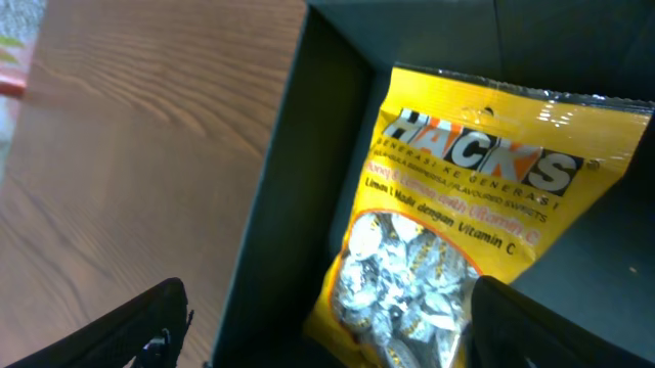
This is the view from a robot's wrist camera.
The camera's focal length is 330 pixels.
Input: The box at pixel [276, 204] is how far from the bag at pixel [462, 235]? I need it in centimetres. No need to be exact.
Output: 8 cm.
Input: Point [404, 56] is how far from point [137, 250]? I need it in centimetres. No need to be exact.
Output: 32 cm.
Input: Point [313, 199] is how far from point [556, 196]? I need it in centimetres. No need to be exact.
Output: 11 cm.
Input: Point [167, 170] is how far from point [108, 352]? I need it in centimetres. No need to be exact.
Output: 29 cm.
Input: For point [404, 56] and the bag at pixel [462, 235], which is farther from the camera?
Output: Point [404, 56].
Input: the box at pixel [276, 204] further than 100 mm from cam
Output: Yes.
